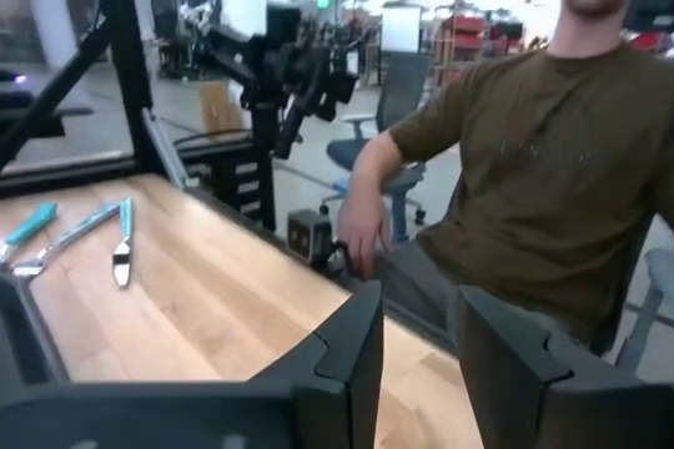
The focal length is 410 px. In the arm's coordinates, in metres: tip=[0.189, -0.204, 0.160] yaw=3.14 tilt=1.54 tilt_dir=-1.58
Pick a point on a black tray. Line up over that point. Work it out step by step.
Black tray: pixel (20, 361)
Going straight down, the gripper lands: below the image
Error right in the image ≈ -0.290 m
Error up in the image ≈ 0.165 m
Image right, in the arm's axes = (cos(yaw), sin(yaw)) = (cos(3.14), sin(3.14)) = (-1.000, 0.002)
Image up, in the arm's axes = (-sin(yaw), cos(yaw)) = (-0.002, -1.000)
Move = error right * image right + error up * image up = -0.290 * (-1.000, 0.002) + 0.165 * (-0.002, -1.000) = (0.290, -0.166) m
Target = tip + move = (0.189, -0.204) + (0.290, -0.166) = (0.479, -0.370) m
Length of the move = sqrt(0.290^2 + (-0.166)^2) = 0.334 m
Lined up already (within 0.02 m)? 0.334 >= 0.02, so no
